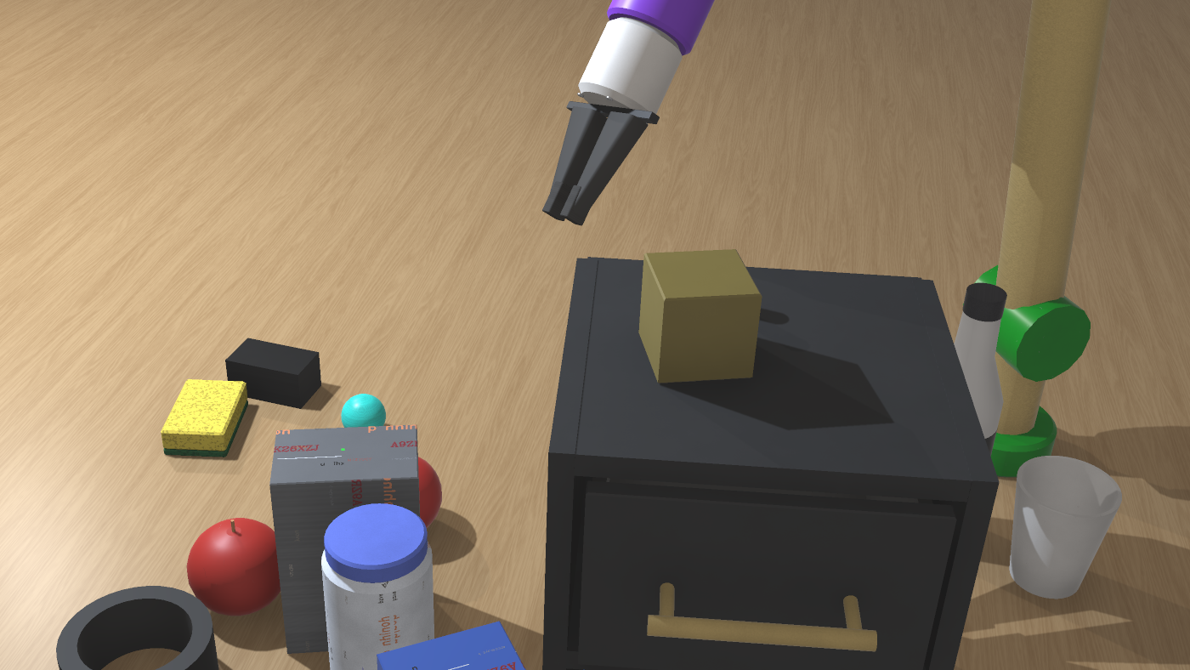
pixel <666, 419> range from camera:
74.6 cm
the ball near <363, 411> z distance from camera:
119.9 cm
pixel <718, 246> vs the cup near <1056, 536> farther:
pixel <718, 246>
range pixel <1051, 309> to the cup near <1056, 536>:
20.0 cm
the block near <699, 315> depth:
75.7 cm
